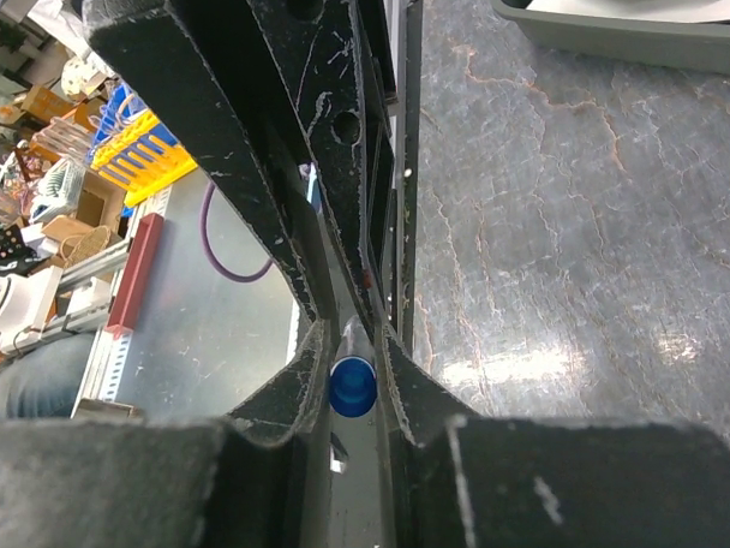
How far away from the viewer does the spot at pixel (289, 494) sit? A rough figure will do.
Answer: 53 mm
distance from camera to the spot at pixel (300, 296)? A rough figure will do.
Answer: 148 mm
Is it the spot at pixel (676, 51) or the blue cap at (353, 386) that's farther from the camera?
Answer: The spot at pixel (676, 51)
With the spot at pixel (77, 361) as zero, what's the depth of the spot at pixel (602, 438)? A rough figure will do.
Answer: -732 mm
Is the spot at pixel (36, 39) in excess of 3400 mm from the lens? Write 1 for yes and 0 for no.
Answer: 1
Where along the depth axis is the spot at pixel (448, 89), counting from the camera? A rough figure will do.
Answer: 505 mm
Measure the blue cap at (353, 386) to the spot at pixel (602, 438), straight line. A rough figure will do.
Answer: 90 mm
